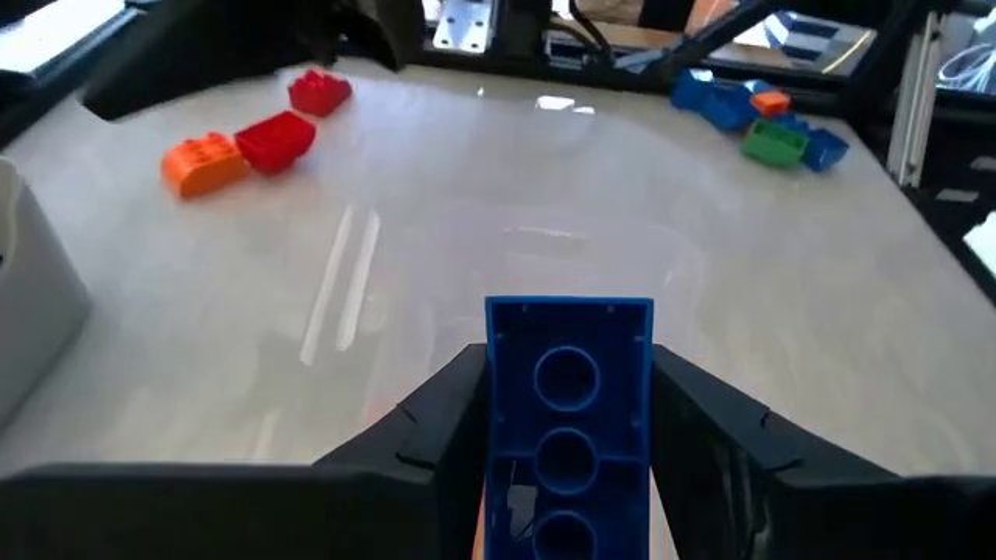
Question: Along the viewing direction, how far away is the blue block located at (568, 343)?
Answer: Approx. 0.096 m

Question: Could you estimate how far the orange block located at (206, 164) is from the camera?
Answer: Approx. 0.336 m

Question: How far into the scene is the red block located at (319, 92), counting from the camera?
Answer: Approx. 0.415 m

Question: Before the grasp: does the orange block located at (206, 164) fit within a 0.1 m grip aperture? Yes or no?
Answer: Yes

